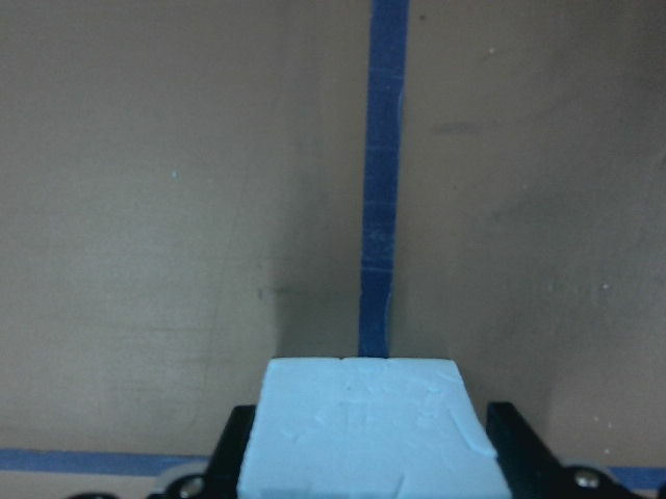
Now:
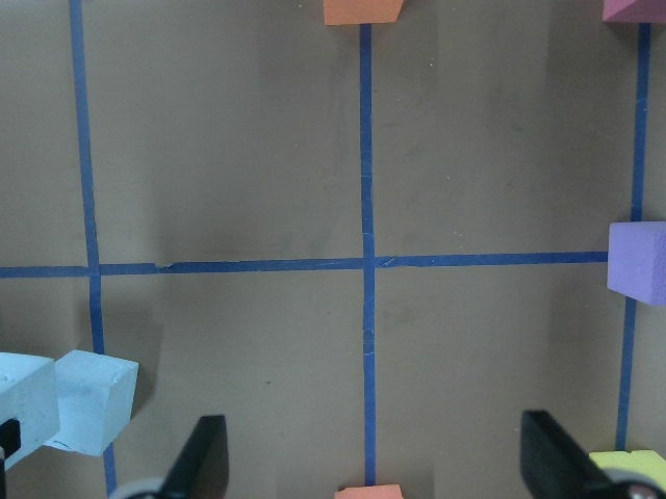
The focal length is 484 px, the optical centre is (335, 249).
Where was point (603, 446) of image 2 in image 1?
out of view
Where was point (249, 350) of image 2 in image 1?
out of view
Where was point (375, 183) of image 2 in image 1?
[399, 289]
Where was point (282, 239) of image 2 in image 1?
[151, 409]
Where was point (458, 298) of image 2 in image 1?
out of view
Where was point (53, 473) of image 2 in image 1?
out of view
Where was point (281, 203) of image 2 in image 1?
[143, 325]
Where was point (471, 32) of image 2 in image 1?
out of view
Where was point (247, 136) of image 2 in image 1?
[32, 142]
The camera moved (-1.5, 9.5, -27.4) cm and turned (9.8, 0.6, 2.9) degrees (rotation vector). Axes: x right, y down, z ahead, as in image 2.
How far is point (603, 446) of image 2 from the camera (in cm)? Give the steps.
Same point in image 1: out of view, so can't triangulate
Depth by eye ≈ 45.5 cm
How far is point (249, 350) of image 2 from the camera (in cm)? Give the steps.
Same point in image 1: out of view, so can't triangulate
Depth by eye ≈ 44.2 cm
